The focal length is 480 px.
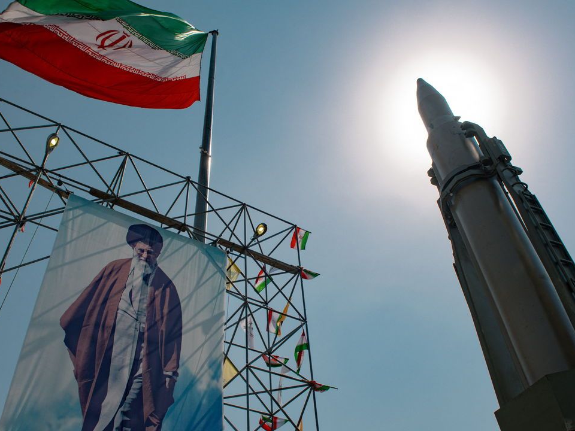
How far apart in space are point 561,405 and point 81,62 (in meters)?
10.5

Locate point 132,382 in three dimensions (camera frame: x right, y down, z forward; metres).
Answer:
(-2.63, 2.83, 8.01)

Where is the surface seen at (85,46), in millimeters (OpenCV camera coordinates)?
(-4471, -3736, 10481)

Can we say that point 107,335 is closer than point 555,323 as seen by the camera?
No

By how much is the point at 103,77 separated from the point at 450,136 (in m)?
7.60

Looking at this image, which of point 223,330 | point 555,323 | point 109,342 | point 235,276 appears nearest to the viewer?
point 555,323

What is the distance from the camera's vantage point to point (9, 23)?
30.8 ft

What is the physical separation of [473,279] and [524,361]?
159cm

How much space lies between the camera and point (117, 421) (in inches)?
295

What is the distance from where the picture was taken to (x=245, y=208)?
40.0ft

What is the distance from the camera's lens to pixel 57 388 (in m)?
7.15

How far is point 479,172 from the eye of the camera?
6333 millimetres

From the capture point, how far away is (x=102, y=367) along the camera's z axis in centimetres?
785

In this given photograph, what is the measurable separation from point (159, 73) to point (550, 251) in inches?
370

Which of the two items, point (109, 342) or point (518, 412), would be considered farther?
point (109, 342)

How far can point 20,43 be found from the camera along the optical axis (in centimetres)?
964

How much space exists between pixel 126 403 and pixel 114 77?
6.98 metres

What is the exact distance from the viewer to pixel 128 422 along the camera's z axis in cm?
756

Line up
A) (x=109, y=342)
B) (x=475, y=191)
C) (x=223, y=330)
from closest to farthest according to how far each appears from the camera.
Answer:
(x=475, y=191)
(x=109, y=342)
(x=223, y=330)

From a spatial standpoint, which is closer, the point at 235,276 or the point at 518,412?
the point at 518,412

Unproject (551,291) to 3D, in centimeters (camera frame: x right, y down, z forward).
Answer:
(286, 83, 521)

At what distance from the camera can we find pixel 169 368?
337 inches

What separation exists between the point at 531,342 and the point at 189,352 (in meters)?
6.06
